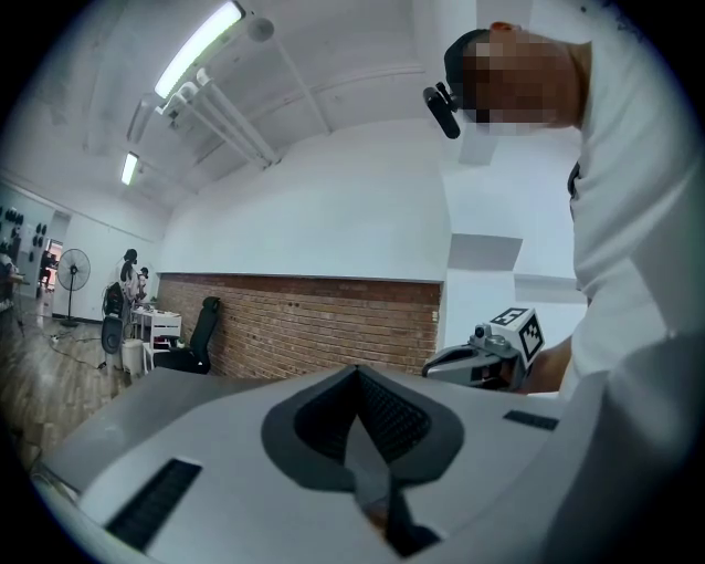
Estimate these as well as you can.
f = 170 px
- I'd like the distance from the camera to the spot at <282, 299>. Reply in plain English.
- The spot at <282, 299> is at a depth of 137.5 cm.
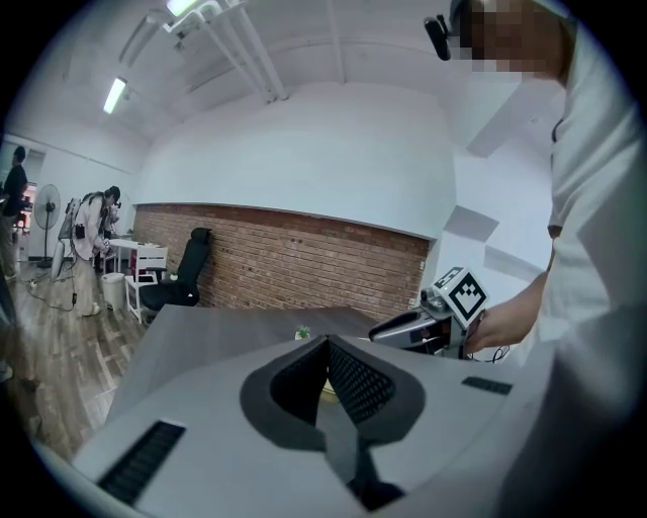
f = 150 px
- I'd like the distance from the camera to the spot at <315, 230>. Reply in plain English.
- The spot at <315, 230> is at a depth of 128.1 cm.
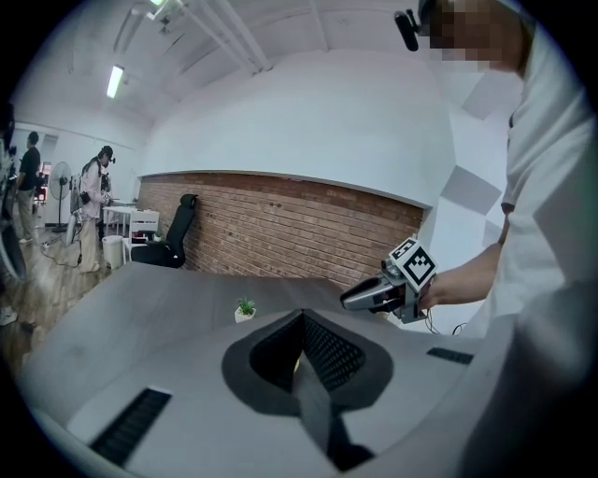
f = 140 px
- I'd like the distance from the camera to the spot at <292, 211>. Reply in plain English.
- The spot at <292, 211> is at a depth of 109.1 cm.
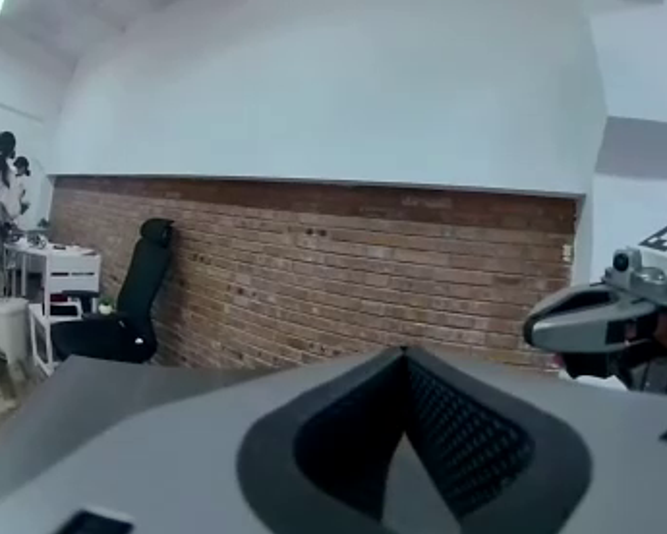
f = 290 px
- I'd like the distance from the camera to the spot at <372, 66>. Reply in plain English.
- The spot at <372, 66> is at a depth of 105.7 cm.
